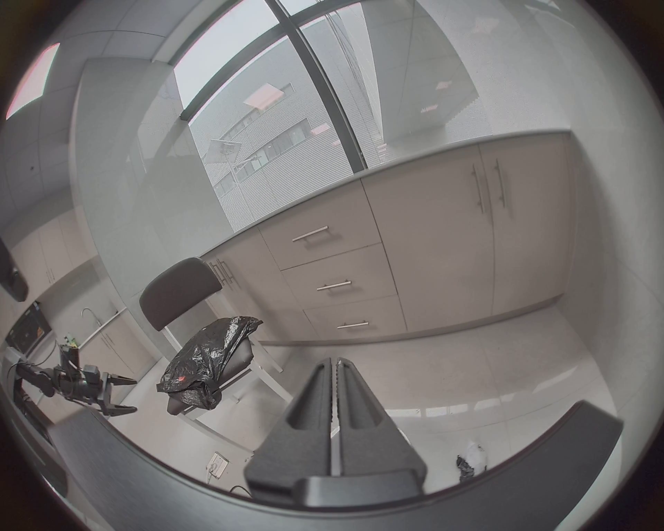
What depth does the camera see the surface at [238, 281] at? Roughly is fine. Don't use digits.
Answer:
Eight hundred ninety-six millimetres
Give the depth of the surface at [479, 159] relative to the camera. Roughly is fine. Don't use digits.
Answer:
Three hundred seventy-six millimetres
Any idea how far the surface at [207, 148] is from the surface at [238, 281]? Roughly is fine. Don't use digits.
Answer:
One thousand one hundred sixty-seven millimetres
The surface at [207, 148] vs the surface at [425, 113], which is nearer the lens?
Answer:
The surface at [425, 113]
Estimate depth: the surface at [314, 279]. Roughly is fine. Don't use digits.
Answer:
Seven hundred forty millimetres
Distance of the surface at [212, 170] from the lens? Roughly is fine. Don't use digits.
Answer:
One thousand one hundred ninety-four millimetres
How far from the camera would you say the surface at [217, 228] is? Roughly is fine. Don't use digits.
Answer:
One thousand three hundred twenty-one millimetres
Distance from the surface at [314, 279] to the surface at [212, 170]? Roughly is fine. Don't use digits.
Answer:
One thousand three hundred twelve millimetres
